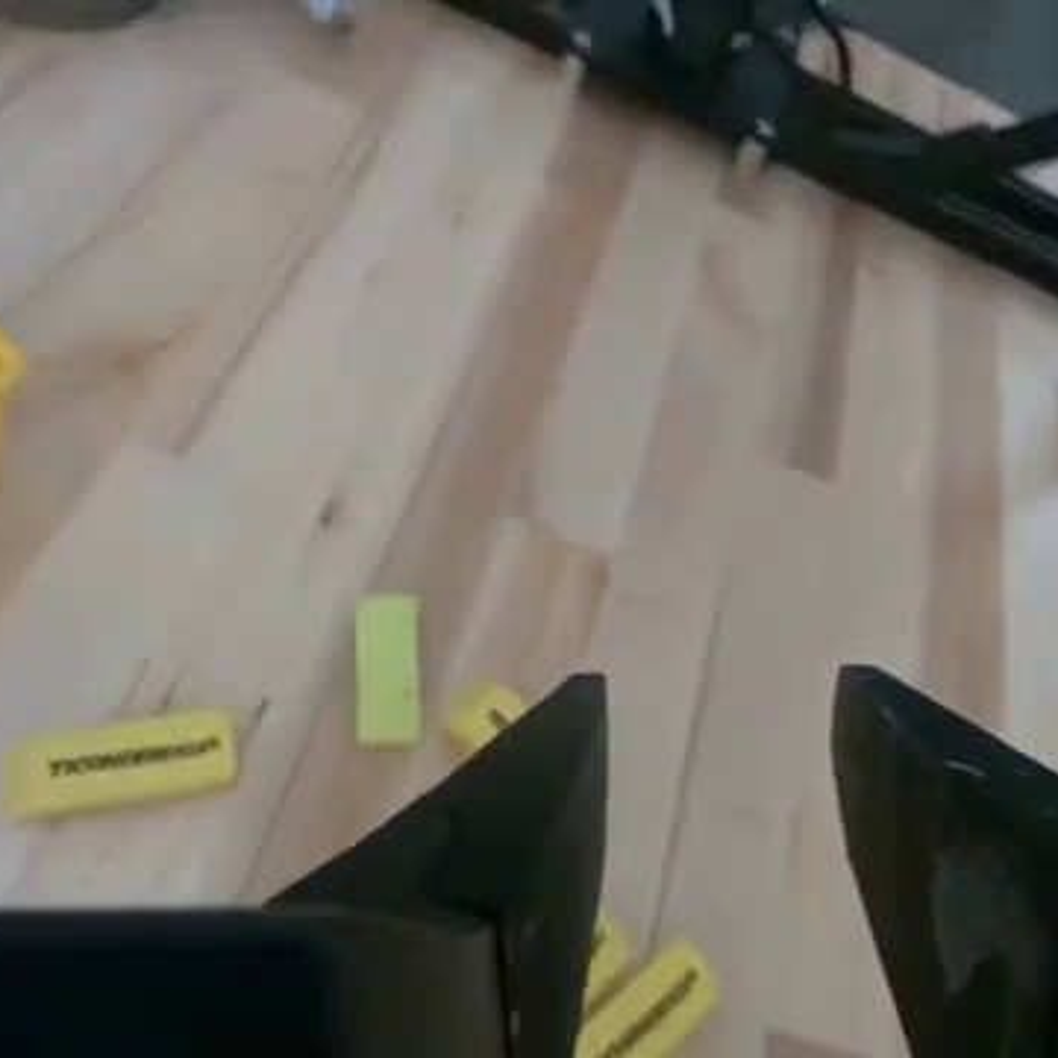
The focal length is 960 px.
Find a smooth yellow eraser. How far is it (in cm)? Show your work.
Location: (157, 759)
Edge pixels: (112, 723), (125, 804)
Span in pixels = sqrt((125 - 112)**2 + (804 - 723)**2) = 82 px
True span ~ 2.4 cm
Depth = focal length * true span / span in pixels = 960 * 2.4 / 82 = 28.1 cm
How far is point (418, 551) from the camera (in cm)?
34.3
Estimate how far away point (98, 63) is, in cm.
40.6
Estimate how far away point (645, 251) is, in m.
0.470
